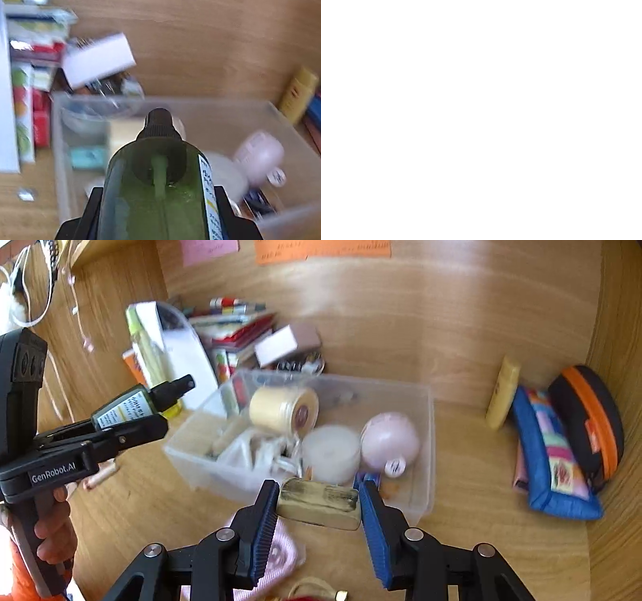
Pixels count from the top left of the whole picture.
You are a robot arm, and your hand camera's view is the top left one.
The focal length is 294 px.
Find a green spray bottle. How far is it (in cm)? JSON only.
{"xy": [159, 228], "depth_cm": 7.5}
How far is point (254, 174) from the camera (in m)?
0.296
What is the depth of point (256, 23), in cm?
38.4
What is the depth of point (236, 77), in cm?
43.5
